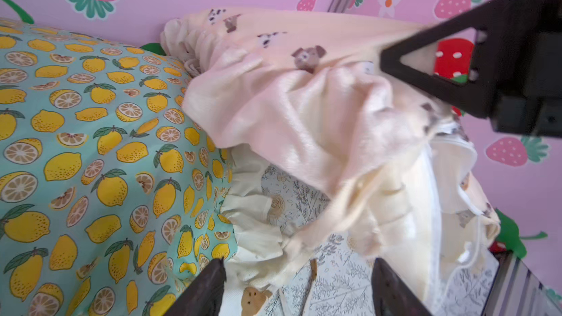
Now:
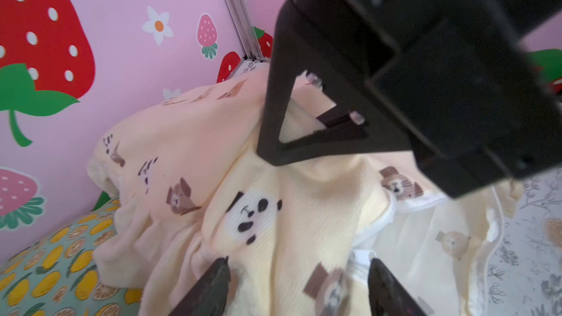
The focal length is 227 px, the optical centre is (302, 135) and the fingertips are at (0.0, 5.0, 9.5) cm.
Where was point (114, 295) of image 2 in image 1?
[179, 124]
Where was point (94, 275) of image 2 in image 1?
[164, 99]
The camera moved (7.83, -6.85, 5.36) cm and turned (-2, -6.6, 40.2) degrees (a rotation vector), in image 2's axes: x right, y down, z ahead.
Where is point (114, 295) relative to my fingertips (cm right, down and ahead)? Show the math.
In image 1: (179, 124)
Lens distortion: small
Without the rotation = (179, 124) rotated by (2, 6.6, -40.2) degrees = (227, 187)
Parallax in x = 227 − 114 = 113 px
Pixels from centre = 227 − 302 = -75 px
Depth = (focal length × move right − pixels from centre × move ahead) ÷ parallax = (227 × 7.83 − (-75) × 5.36) ÷ 113 = (1777.41 − (-402)) ÷ 113 = 2179.41 ÷ 113 = 19.3 cm
Right of the camera ≈ -16.0 cm
Down from the camera ≈ 12.8 cm
Offset = (right, down, depth) − fingertips = (-16.0, 12.8, 19.3) − (0.0, 5.0, 9.5) = (-16.0, 7.8, 9.8) cm
Would closing now pinch that exact spot? no
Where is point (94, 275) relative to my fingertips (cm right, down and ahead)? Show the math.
In image 1: (164, 99)
Lens distortion: small
Without the rotation = (164, 99) rotated by (2, 6.6, -40.2) degrees = (202, 177)
Parallax in x = 202 − 94 = 108 px
Pixels from centre = 202 − 302 = -100 px
Depth = (focal length × move right − pixels from centre × move ahead) ÷ parallax = (227 × 7.83 − (-100) × 5.36) ÷ 108 = (1777.41 − (-536)) ÷ 108 = 2313.41 ÷ 108 = 21.4 cm
Right of the camera ≈ -19.6 cm
Down from the camera ≈ 12.3 cm
Offset = (right, down, depth) − fingertips = (-19.6, 12.3, 21.4) − (0.0, 5.0, 9.5) = (-19.6, 7.3, 11.9) cm
Would closing now pinch that exact spot? no
